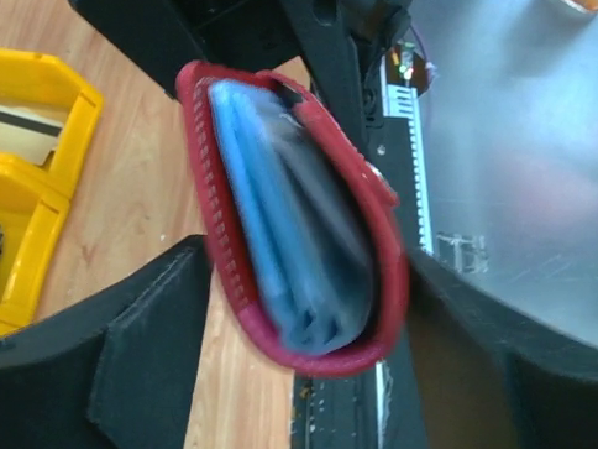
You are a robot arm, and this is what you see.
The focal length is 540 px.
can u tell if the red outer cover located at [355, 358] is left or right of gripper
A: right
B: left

A

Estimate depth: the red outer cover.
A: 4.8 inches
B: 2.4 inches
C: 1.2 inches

A

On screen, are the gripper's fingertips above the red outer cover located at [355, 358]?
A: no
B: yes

B

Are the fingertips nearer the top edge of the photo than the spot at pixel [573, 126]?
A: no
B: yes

A

